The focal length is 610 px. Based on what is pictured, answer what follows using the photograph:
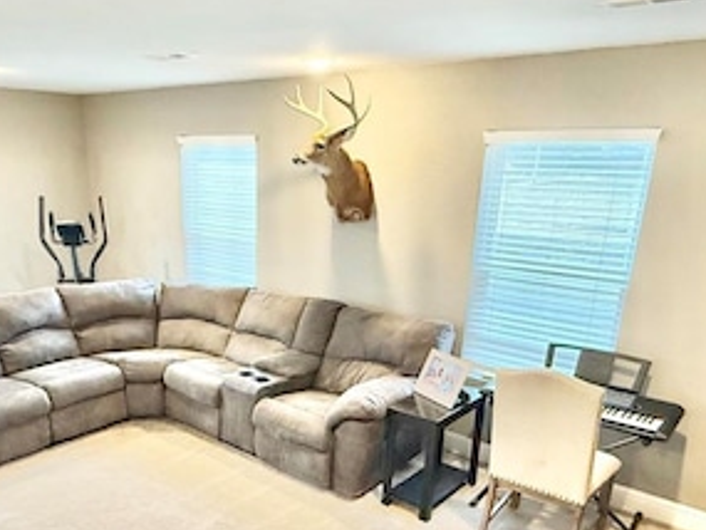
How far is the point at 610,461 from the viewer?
2970 millimetres

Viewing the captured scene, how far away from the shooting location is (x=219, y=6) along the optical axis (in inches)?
105

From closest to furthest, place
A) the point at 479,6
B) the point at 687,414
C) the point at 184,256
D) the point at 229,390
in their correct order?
1. the point at 479,6
2. the point at 687,414
3. the point at 229,390
4. the point at 184,256

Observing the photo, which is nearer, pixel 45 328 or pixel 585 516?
pixel 585 516

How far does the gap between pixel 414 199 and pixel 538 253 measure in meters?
0.88

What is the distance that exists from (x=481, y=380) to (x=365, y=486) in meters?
1.00

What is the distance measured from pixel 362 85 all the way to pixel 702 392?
275 cm

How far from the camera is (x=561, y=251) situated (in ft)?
12.1

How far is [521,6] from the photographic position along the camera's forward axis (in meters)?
2.68

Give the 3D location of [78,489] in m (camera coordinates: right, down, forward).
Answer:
(-1.66, 1.36, 3.29)

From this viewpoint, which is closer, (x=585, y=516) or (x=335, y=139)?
(x=585, y=516)

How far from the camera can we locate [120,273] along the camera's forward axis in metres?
6.08

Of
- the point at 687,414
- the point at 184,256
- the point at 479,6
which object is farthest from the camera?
the point at 184,256

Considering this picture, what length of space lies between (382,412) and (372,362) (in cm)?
72

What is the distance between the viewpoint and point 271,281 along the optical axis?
499 centimetres

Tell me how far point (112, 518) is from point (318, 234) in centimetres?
251

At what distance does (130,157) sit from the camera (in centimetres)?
578

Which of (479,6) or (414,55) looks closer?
(479,6)

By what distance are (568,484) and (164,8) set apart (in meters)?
2.71

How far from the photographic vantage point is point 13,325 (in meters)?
4.37

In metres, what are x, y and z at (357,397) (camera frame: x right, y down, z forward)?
(0.01, 0.80, 3.48)

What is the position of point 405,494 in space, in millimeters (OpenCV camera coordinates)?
(297, 1378, 3443)

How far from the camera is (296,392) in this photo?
410cm
